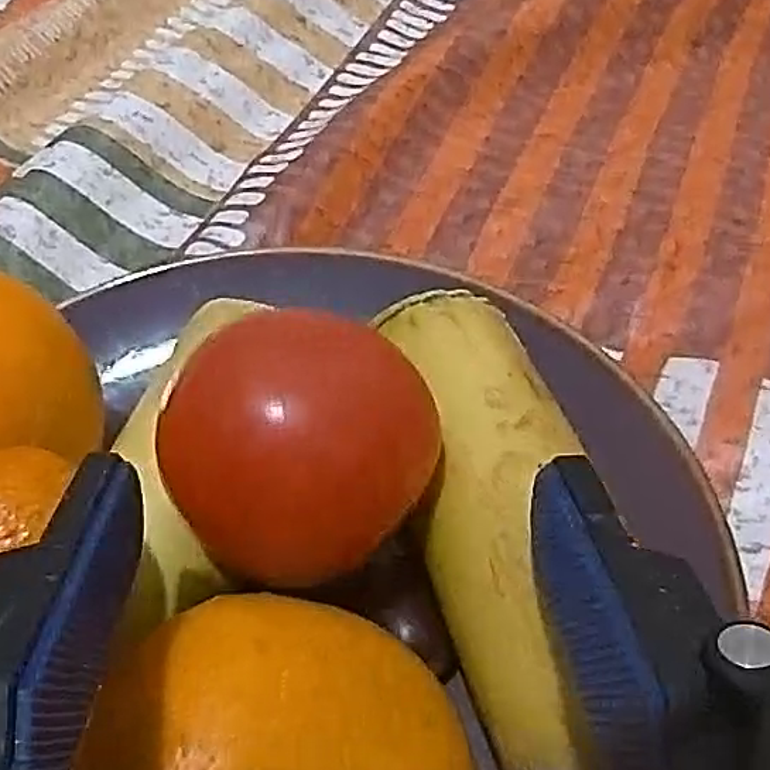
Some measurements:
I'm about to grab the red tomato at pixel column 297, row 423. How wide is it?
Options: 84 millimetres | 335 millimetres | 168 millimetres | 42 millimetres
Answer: 42 millimetres
